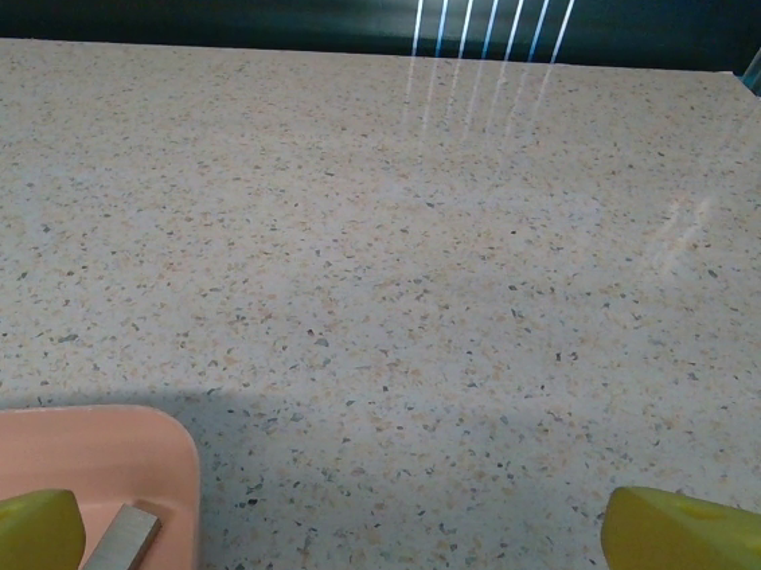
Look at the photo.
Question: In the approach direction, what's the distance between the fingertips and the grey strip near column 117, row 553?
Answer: About 3.9 cm.

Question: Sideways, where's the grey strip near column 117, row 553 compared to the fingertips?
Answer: Left: 6.5 cm.

